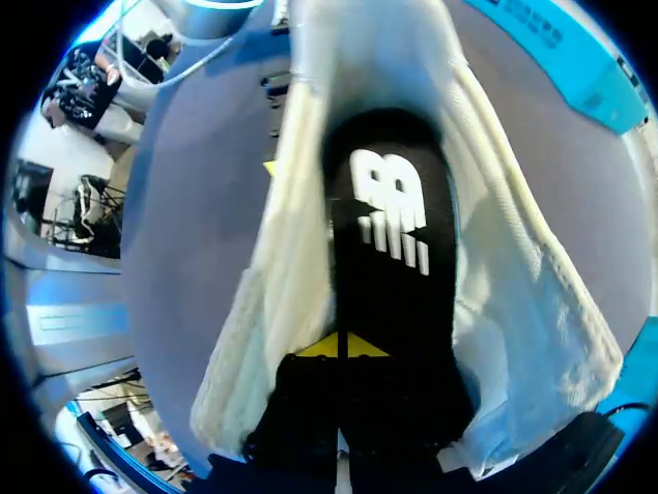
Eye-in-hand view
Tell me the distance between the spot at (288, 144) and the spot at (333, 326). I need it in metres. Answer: 0.09 m
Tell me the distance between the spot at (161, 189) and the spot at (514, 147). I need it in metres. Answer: 0.35 m
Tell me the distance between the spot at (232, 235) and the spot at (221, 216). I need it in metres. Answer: 0.02 m
